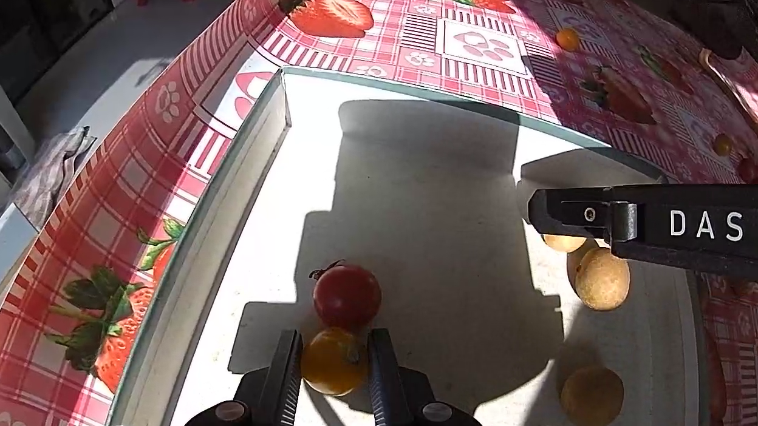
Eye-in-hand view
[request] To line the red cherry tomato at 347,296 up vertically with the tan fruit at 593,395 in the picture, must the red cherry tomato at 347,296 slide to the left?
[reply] no
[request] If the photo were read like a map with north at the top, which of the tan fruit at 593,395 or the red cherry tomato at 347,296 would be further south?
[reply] the tan fruit
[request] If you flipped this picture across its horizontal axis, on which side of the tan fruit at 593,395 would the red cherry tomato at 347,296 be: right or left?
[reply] left
